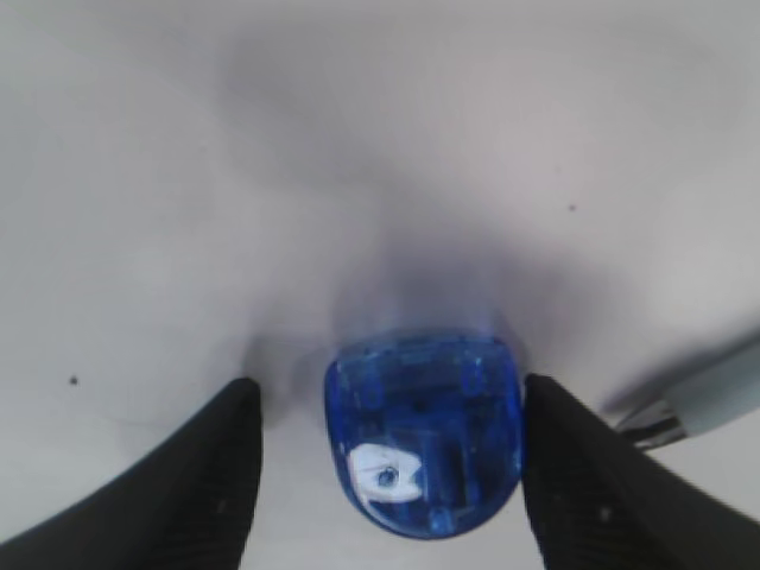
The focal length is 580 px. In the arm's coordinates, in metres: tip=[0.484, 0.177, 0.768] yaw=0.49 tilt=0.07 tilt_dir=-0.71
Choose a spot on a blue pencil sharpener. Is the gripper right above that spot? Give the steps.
Blue pencil sharpener: pixel (424, 432)
Spot straight below the gripper: (392, 420)
Error right in the picture ≈ 0.006 m
Error up in the picture ≈ 0.007 m (as if seen from straight overhead; perspective puts the point's pixel below the landing spot)
Picture right, in the arm's axes = (cos(yaw), sin(yaw)) = (cos(0.49), sin(0.49)) = (0.882, 0.471)
Picture up, in the arm's axes = (-sin(yaw), cos(yaw)) = (-0.471, 0.882)
Move = error right * picture right + error up * picture up = 0.006 * (0.882, 0.471) + 0.007 * (-0.471, 0.882) = (0.002, 0.009) m
Target = tip + move = (0.484, 0.177) + (0.002, 0.009) = (0.486, 0.186) m
Length of the move = sqrt(0.002^2 + 0.009^2) = 0.009 m
Lined up (within 0.02 m)? 0.009 < 0.02, so yes
